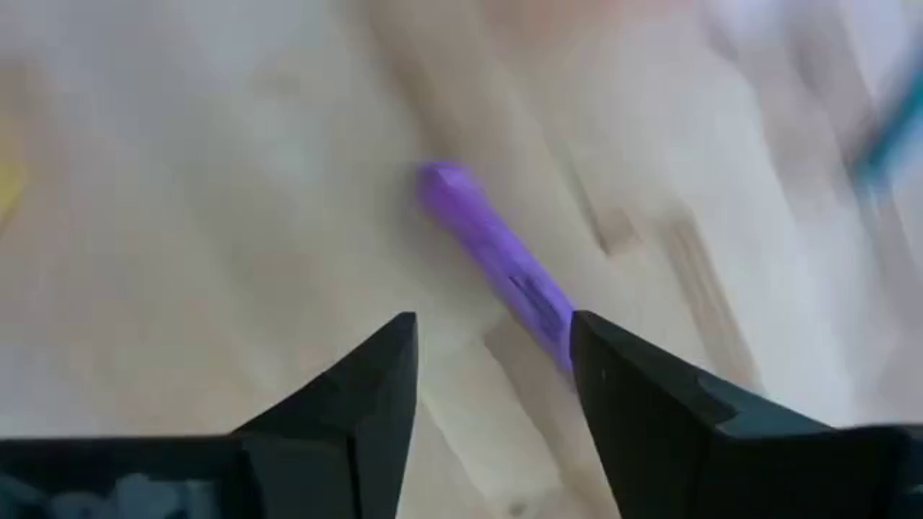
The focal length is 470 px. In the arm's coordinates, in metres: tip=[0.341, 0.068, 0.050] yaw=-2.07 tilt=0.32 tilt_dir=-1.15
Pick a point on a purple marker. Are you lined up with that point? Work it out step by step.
Purple marker: pixel (496, 267)
Spot straight below the gripper: (452, 287)
Error right in the image ~ 0.017 m
Error up in the image ~ 0.007 m
Image right, in the arm's axes = (cos(yaw), sin(yaw)) = (cos(-2.07), sin(-2.07)) = (-0.479, -0.878)
Image up, in the arm's axes = (-sin(yaw), cos(yaw)) = (0.878, -0.479)
Move = error right * image right + error up * image up = 0.017 * (-0.479, -0.878) + 0.007 * (0.878, -0.479) = (-0.002, -0.018) m
Target = tip + move = (0.341, 0.068) + (-0.002, -0.018) = (0.339, 0.050) m
Distance to move = sqrt((-0.002)**2 + (-0.018)**2) = 0.018 m
Lined up (within 0.02 m)? 0.018 < 0.02, so yes
